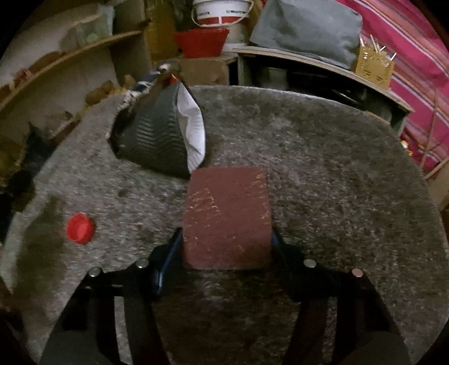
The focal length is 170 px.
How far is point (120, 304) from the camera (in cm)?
8.7
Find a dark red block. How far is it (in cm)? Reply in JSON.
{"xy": [227, 216], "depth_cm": 11.9}
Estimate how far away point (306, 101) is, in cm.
26.8
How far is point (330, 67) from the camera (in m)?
0.418
